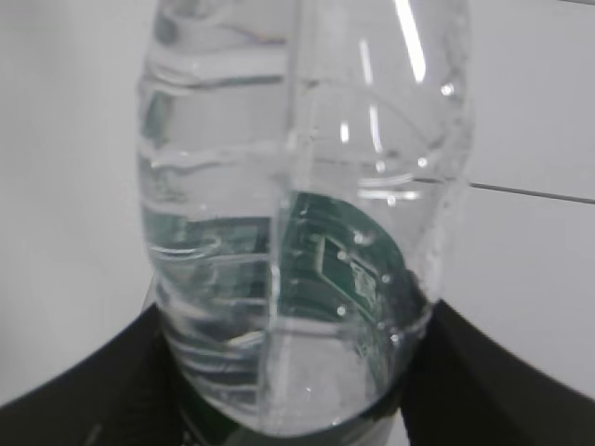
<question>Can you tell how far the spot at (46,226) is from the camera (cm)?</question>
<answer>About 25.9 centimeters.</answer>
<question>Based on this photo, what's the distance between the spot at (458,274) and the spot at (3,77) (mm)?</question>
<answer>About 379 millimeters.</answer>
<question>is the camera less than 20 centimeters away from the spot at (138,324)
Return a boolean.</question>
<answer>True</answer>
